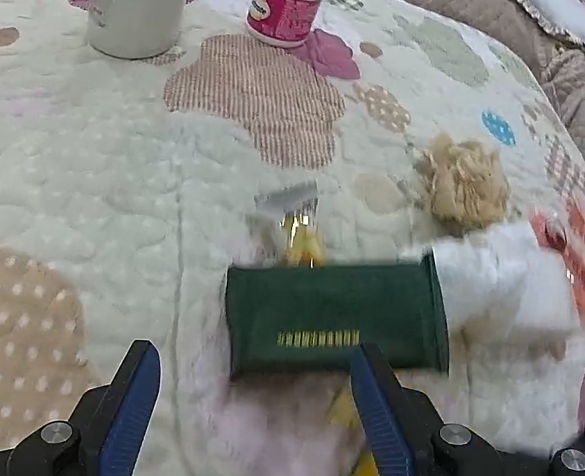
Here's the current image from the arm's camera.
Estimate the camera's range to pixel column 220, row 281. Give it in cm. Digits only.

18.7

Please compute the straight-line distance between pixel column 191, row 35 and pixel column 340, row 269. Give it in cm. Digits only.

20.8

How far is pixel column 182, row 468 from me, looking through this camera in cm? Digits only.

14.2

Need to know the nearer one: pixel column 340, row 269 or pixel column 191, row 35.

pixel column 340, row 269

Estimate how far from the lens pixel column 234, row 386 is. Give it in cm. Digits only.

16.6

What is the distance between pixel column 220, row 281 and pixel column 291, row 136, measured point to point in cm? Digits only.

10.5

quick check: pixel column 291, row 136 or pixel column 126, row 470 closer to cam?

pixel column 126, row 470

Distance of pixel column 182, row 468 relative to pixel column 234, row 386 in cm? Digits only.

4.0

